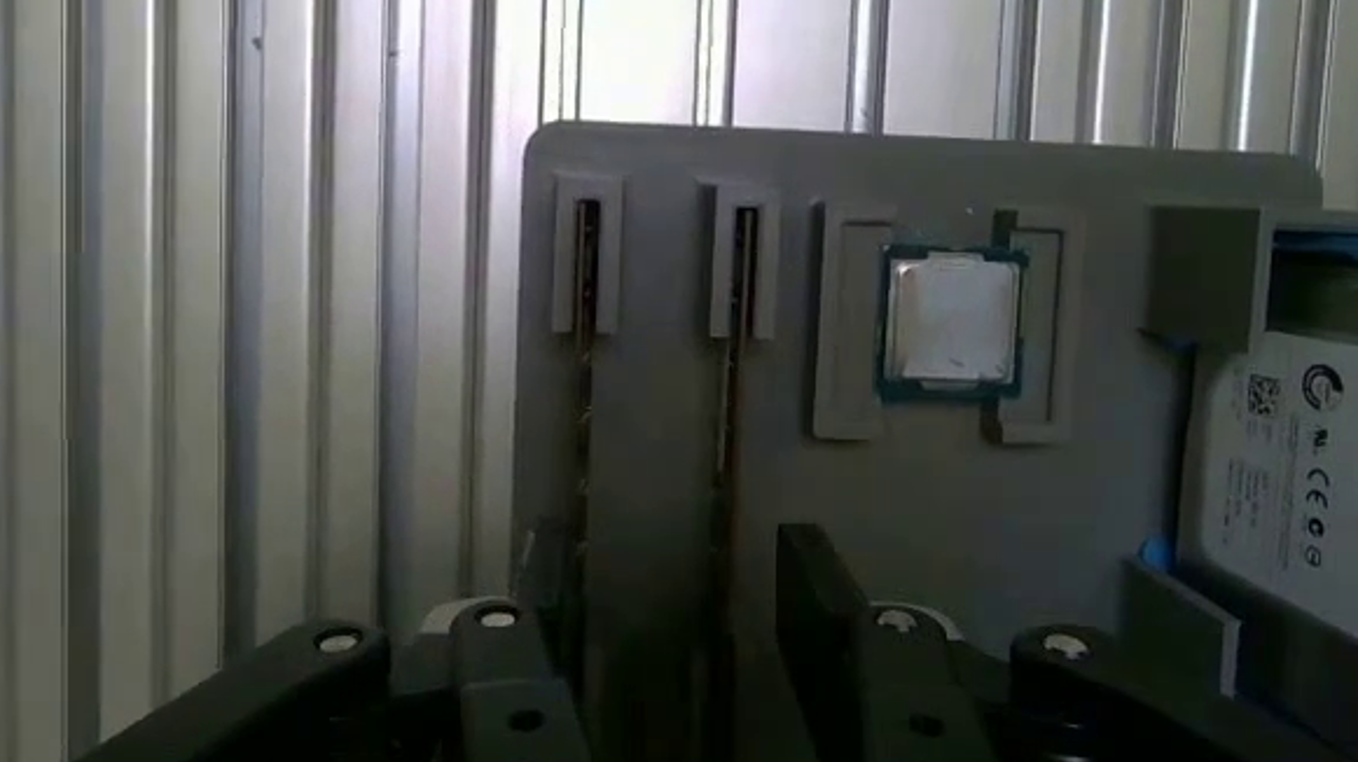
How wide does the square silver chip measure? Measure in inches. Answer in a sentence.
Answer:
In reality, the square silver chip is 1.3in wide.
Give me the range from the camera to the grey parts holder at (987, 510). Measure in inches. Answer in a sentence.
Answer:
The grey parts holder at (987, 510) is at a depth of 9.3in.
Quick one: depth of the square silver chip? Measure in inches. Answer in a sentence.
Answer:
The depth of the square silver chip is 8.7in.
